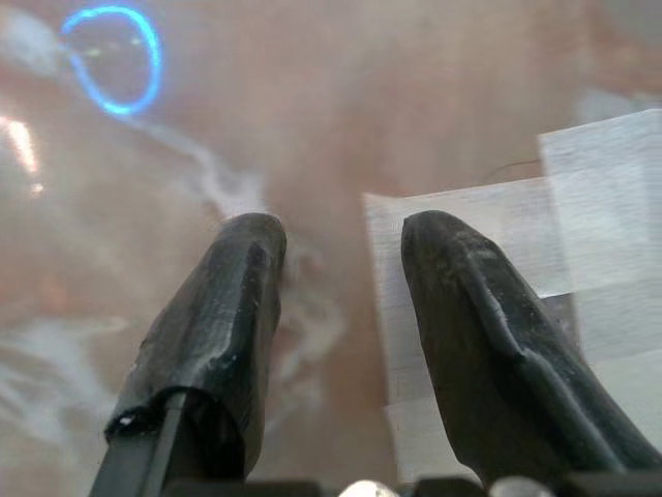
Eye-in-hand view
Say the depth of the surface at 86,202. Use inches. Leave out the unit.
4.2

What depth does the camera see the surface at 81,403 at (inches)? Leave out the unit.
4.5

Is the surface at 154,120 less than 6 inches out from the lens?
yes

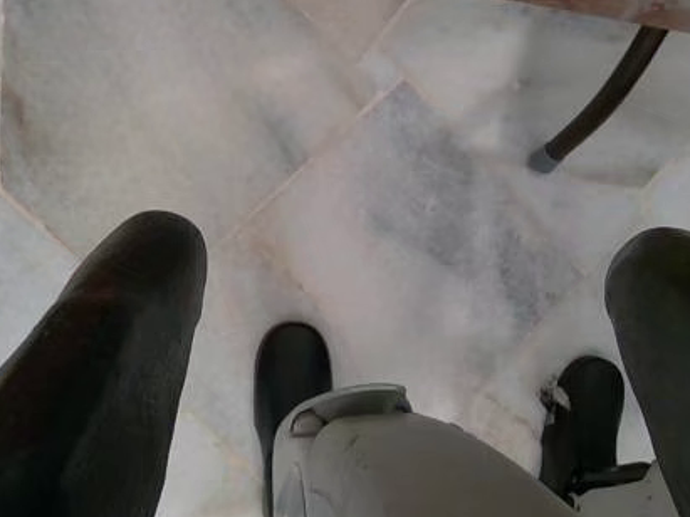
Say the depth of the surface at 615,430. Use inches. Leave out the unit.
25.2

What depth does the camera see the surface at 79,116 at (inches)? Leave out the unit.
24.3

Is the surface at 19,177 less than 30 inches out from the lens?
yes

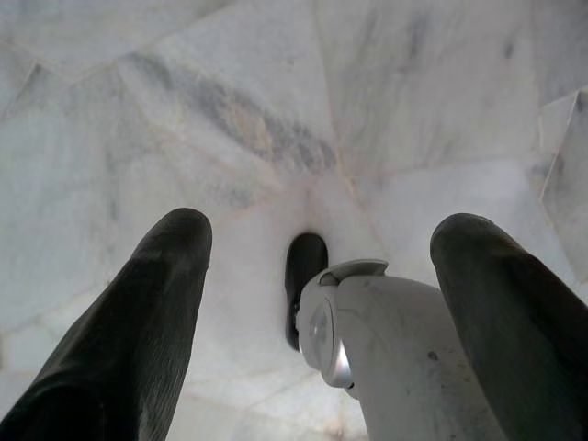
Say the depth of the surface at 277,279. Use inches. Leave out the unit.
25.1

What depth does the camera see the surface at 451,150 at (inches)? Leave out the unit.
25.5

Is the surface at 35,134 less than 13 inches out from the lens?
no

